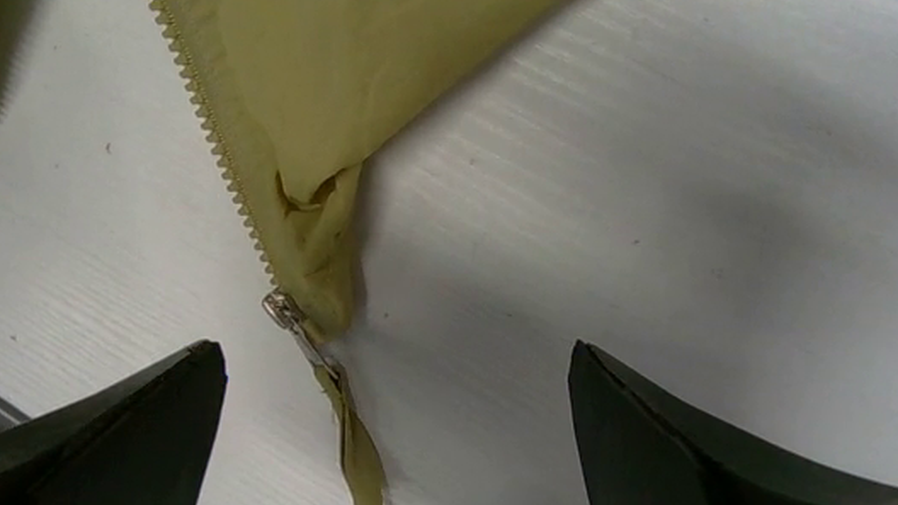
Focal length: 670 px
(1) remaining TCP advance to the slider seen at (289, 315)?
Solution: 29 millimeters more.
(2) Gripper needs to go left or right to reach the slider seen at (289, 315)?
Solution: Left!
